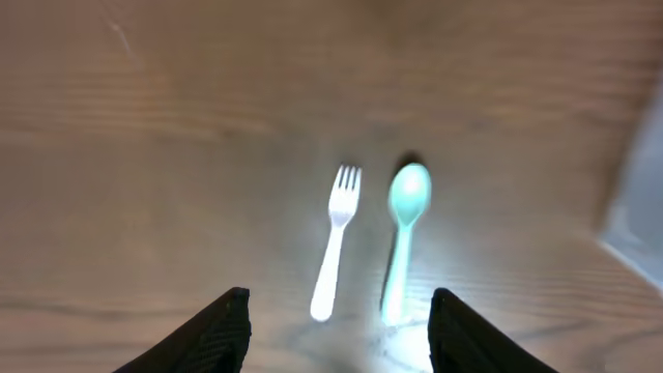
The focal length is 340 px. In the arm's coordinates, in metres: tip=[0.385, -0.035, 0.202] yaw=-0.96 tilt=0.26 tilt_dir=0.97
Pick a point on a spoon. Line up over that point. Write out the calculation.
Spoon: at (403, 233)
Going straight down, the gripper lands at: (355, 177)
Gap right in the image ≈ 0.045 m
Gap up in the image ≈ -0.050 m
Image right, in the arm's axes = (cos(yaw), sin(yaw)) = (cos(-0.96), sin(-0.96)) = (0.574, -0.819)
Image up, in the arm's axes = (-sin(yaw), cos(yaw)) = (0.819, 0.574)
Move = gap right × image right + gap up × image up = 0.045 × (0.574, -0.819) + (-0.050) × (0.819, 0.574) = (-0.015, -0.066) m
New position = tip + move = (0.385, -0.035) + (-0.015, -0.066) = (0.370, -0.101) m
Distance to move = √((-0.015)² + (-0.066)²) = 0.068 m
Lined up already (within 0.02 m)? 0.068 ≥ 0.02, so no
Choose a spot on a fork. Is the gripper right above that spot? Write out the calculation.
Fork: at (337, 240)
Going straight down, the gripper lands at: (355, 177)
Gap right in the image ≈ -0.014 m
Gap up in the image ≈ -0.061 m
Image right, in the arm's axes = (cos(yaw), sin(yaw)) = (cos(-0.96), sin(-0.96)) = (0.574, -0.819)
Image up, in the arm's axes = (-sin(yaw), cos(yaw)) = (0.819, 0.574)
Move = gap right × image right + gap up × image up = -0.014 × (0.574, -0.819) + (-0.061) × (0.819, 0.574) = (-0.058, -0.024) m
New position = tip + move = (0.385, -0.035) + (-0.058, -0.024) = (0.327, -0.059) m
Distance to move = √((-0.058)² + (-0.024)²) = 0.063 m
Lined up (within 0.02 m)? 0.063 ≥ 0.02, so no
